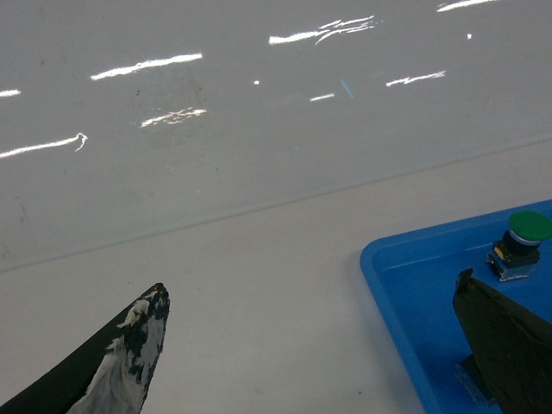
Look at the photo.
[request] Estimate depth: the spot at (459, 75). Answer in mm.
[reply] About 499 mm.
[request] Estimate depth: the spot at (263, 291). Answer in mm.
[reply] About 403 mm.
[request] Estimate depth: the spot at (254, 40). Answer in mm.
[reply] About 435 mm.
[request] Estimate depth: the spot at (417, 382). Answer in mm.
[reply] About 282 mm.
